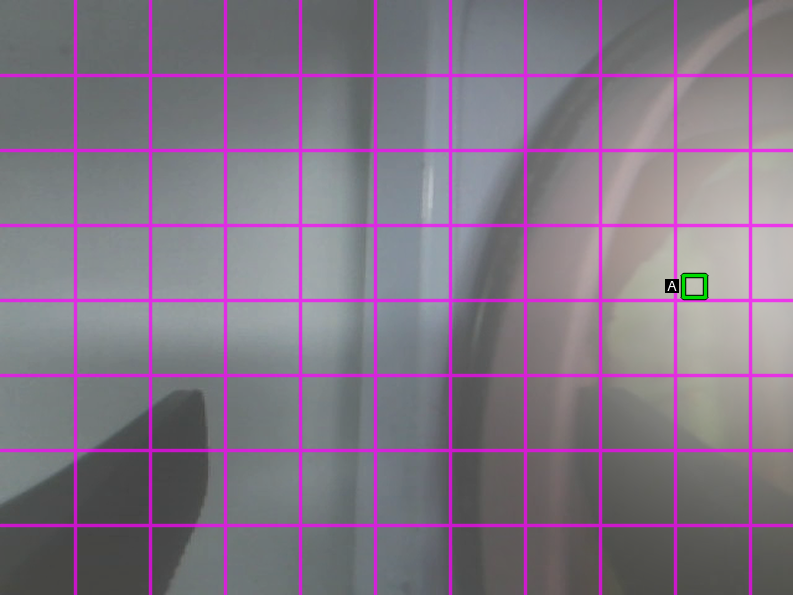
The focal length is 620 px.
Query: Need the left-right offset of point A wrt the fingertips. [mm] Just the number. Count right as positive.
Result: 62
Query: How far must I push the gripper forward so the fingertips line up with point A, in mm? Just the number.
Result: 17
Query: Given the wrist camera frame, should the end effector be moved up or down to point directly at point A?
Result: up
